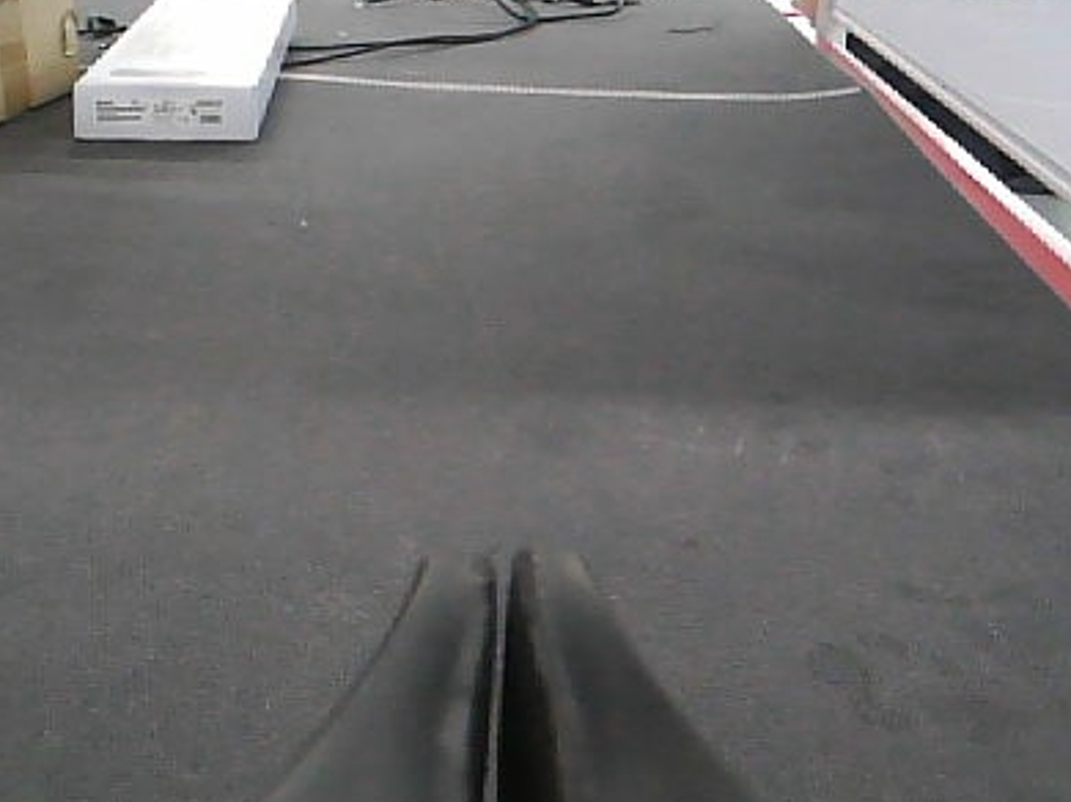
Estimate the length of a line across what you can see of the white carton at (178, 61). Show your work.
Actual size ≈ 14.9 cm
Endpoints: (97, 61), (281, 61)
Size in the image = 281 - 97 = 184 px
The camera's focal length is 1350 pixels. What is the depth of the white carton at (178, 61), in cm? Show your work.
Depth = focal length × actual size / size in the image = 1350 × 14.9 / 184 = 109.3 cm
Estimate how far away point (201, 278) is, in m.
0.756
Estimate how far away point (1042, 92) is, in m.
0.961
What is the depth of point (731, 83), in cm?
133.9
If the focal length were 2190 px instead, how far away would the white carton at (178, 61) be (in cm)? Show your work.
Depth = focal length × actual size / size in the image = 2190 × 14.9 / 184 = 177.3 cm
